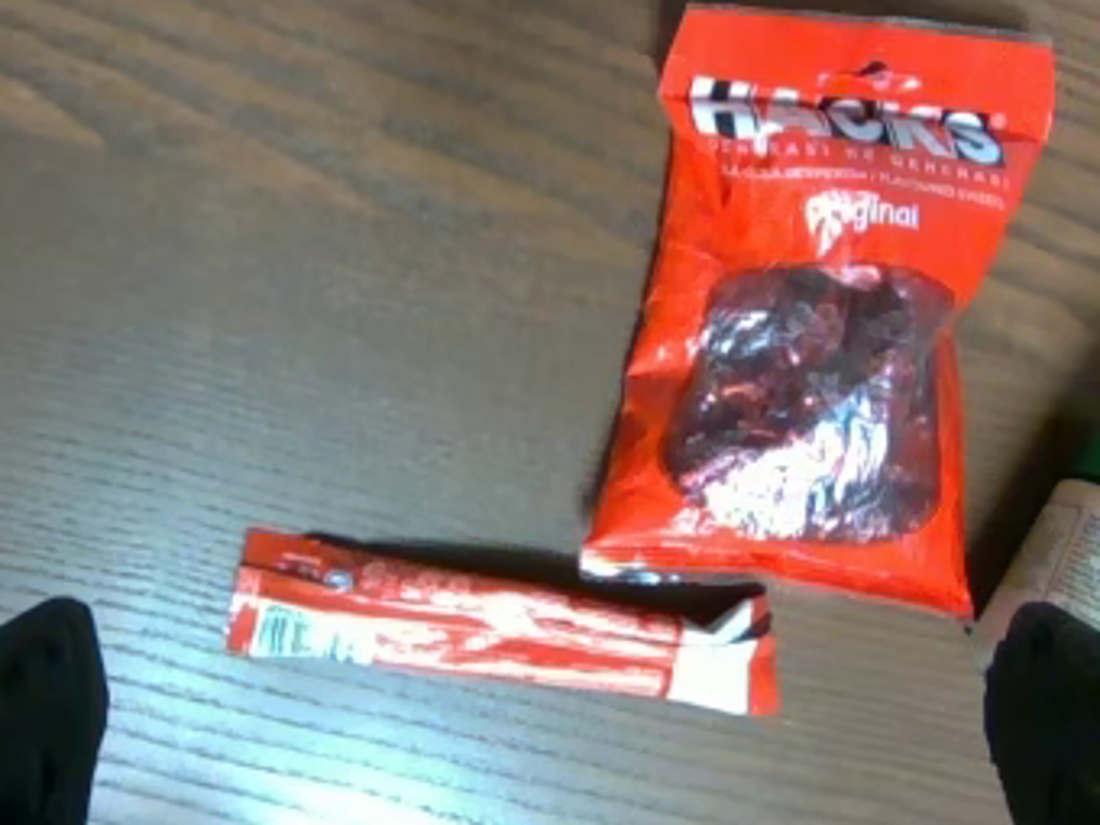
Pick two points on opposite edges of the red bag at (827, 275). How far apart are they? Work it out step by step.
True size: about 15.0 cm
Opposite edges: (778, 574), (869, 22)
Apparent size = sqrt((869 - 778)^2 + (574 - 22)^2) = 559 px
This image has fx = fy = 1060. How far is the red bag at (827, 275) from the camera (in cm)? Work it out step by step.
Depth = focal length * true size / apparent size = 1060 * 15.0 / 559 = 28.4 cm
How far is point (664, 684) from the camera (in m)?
0.296
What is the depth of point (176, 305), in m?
0.286
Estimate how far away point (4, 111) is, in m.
0.278
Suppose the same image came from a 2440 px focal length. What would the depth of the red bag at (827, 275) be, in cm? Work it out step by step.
Depth = focal length * true size / apparent size = 2440 * 15.0 / 559 = 65.5 cm
